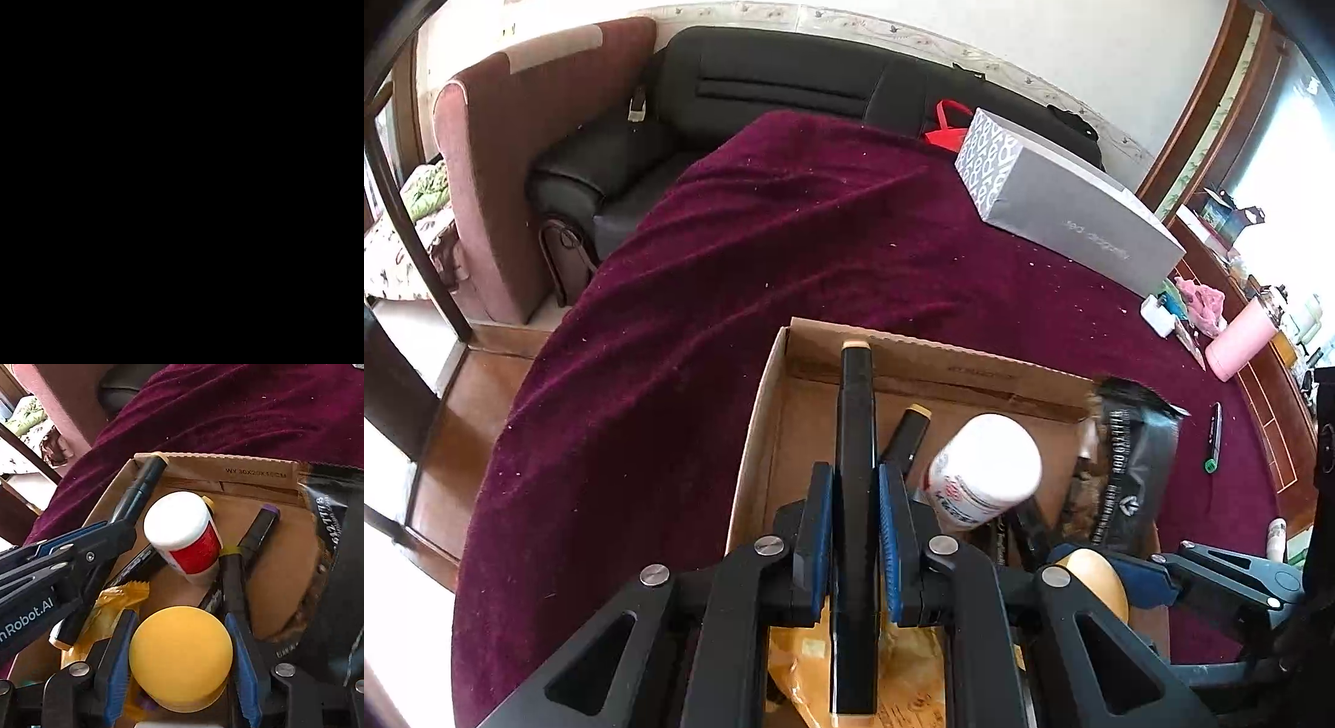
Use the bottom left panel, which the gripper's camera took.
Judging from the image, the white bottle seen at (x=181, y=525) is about 4.5 cm long.
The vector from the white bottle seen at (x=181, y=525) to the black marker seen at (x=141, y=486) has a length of 6.0 cm.
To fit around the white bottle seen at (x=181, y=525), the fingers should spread 3.2 cm.
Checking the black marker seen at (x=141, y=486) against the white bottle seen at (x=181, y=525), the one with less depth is the white bottle.
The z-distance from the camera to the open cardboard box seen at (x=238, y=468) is 16.4 cm.
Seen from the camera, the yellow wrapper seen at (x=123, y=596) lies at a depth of 15.2 cm.
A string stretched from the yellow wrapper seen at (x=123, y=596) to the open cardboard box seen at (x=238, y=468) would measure 10.5 cm.
